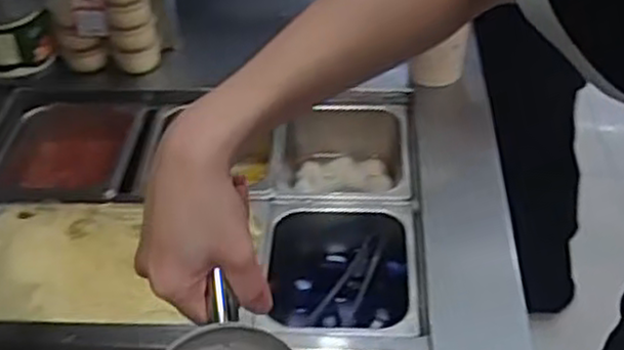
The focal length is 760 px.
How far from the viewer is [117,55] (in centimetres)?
94.7

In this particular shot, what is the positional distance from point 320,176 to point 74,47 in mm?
346

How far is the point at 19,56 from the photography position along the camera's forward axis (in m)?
0.925

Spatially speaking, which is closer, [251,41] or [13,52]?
[13,52]

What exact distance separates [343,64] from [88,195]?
19.46 inches

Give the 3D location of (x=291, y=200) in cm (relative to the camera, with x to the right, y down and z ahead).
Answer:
(-2.2, 2.7, 80.7)

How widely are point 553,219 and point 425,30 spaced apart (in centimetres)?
117.7

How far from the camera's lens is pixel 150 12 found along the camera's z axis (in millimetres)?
922

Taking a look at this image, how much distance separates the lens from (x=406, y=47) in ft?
1.405

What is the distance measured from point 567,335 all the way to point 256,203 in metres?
0.996

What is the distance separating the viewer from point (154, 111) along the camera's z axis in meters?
0.936

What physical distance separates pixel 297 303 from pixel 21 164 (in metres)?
0.369

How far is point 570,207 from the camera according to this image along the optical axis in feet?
4.970

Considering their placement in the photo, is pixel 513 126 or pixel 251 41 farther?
pixel 513 126

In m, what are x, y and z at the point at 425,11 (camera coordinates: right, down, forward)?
(0.063, -0.090, 0.417)

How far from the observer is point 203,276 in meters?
0.404

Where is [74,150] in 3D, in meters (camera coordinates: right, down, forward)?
(-0.287, -0.029, 0.917)

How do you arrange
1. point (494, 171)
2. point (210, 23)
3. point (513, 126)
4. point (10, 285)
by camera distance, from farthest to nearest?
1. point (513, 126)
2. point (210, 23)
3. point (494, 171)
4. point (10, 285)

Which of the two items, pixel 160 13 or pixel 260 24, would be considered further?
pixel 260 24

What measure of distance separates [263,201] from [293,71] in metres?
0.409

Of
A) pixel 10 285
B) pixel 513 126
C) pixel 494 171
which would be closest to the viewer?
pixel 10 285

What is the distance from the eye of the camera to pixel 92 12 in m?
0.905

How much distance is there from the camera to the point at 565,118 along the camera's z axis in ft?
4.729
